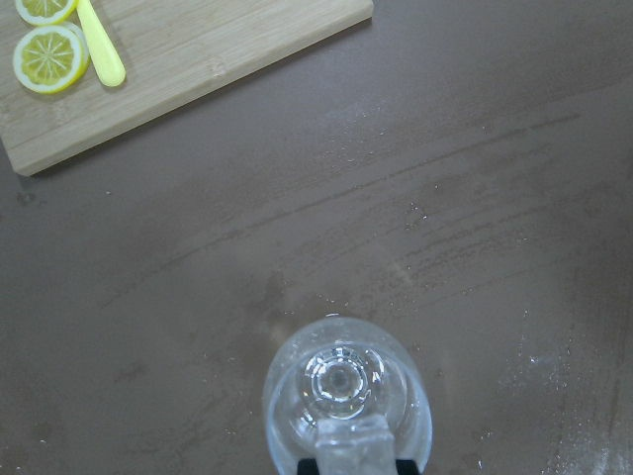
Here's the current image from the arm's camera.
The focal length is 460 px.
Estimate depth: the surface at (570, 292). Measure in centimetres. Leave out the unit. 36.8
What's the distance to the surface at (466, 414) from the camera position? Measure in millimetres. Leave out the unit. 356
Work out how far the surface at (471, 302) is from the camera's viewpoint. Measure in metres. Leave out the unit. 0.367
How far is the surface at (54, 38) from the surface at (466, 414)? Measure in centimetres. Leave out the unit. 44.9
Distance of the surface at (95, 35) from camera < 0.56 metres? Yep.
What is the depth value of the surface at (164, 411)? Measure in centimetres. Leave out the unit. 35.9
